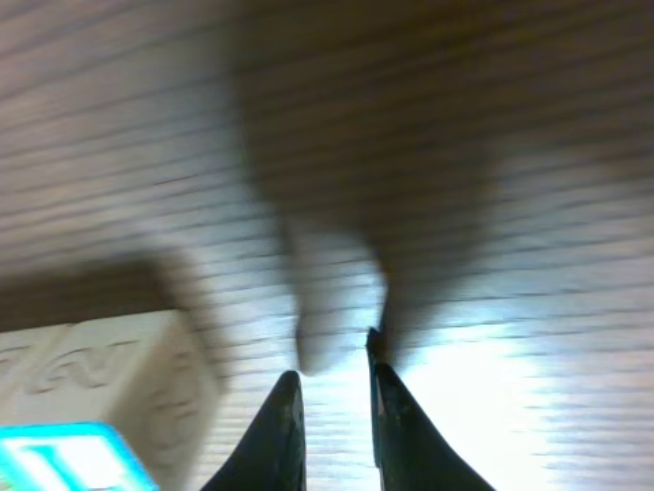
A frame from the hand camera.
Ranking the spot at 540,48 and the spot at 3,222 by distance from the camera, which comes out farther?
The spot at 3,222 is deeper.
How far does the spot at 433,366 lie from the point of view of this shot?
9.5 cm from the camera.
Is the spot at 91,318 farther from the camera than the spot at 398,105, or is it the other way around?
Probably the spot at 91,318.
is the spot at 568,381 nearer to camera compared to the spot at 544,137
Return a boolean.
false
